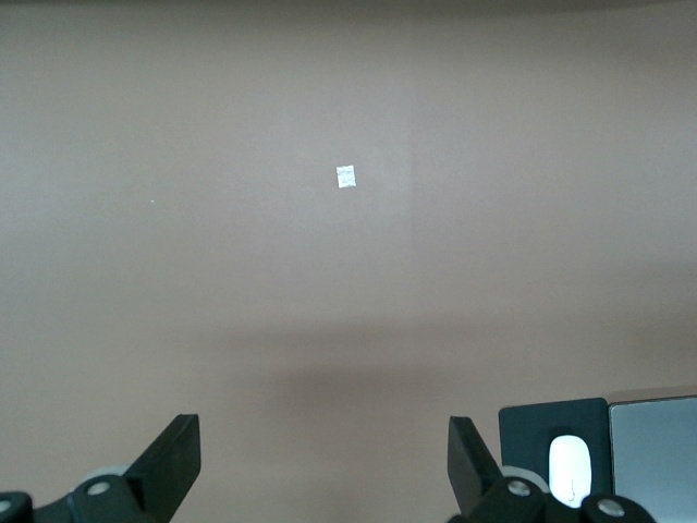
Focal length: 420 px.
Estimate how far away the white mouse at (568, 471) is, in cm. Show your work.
Actual size ≈ 6.0 cm
Edge pixels: (549, 471), (590, 471)
Size in pixels = 590 - 549 = 41 px
Depth = focal length · actual size / size in pixels = 420 · 6.0 / 41 = 61.5 cm
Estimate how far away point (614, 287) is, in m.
0.608
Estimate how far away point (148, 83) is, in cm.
58.7
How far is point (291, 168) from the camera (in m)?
0.597
